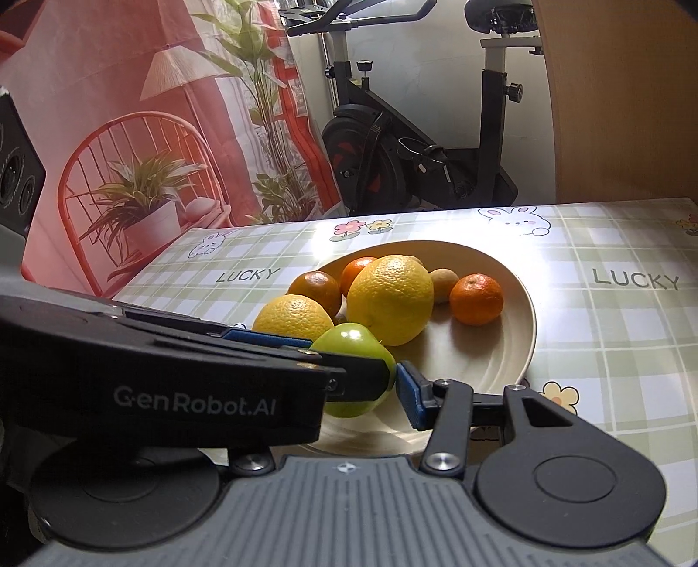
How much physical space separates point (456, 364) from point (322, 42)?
1.56 m

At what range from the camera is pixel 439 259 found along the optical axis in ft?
0.84

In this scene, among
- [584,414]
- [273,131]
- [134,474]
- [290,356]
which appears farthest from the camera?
[273,131]

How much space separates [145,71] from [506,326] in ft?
2.76

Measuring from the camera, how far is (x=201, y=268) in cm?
42.9

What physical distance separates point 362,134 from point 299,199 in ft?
1.06

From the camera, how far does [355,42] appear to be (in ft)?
3.53

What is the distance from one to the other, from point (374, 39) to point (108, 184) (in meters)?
1.11

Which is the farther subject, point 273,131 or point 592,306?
point 273,131

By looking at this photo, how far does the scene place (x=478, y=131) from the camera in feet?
3.45

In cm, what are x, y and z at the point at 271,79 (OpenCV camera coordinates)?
(-23.6, -65.3, 85.1)

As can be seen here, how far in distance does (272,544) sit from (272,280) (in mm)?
316

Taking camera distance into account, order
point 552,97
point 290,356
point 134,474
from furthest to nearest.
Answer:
point 552,97 > point 290,356 > point 134,474

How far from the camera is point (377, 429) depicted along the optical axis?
167 millimetres

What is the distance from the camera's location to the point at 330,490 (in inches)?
1.92

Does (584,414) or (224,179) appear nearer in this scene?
(584,414)

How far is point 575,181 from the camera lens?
1.235 ft

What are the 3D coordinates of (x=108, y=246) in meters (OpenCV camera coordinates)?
(-0.521, -0.091, 0.571)

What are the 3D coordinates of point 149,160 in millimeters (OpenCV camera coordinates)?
(-444, -287, 596)

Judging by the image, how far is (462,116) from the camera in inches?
41.53

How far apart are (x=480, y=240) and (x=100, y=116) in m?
0.76

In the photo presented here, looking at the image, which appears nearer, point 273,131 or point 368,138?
point 273,131

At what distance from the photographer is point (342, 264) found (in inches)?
11.12
